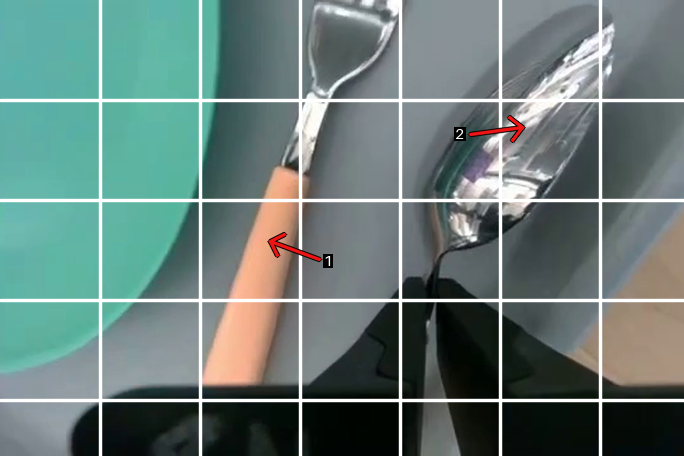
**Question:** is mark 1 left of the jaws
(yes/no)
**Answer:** Yes

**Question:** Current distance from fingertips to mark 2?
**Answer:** Approx. 49 millimeters

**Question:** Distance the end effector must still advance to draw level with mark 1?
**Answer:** Approx. 23 millimeters

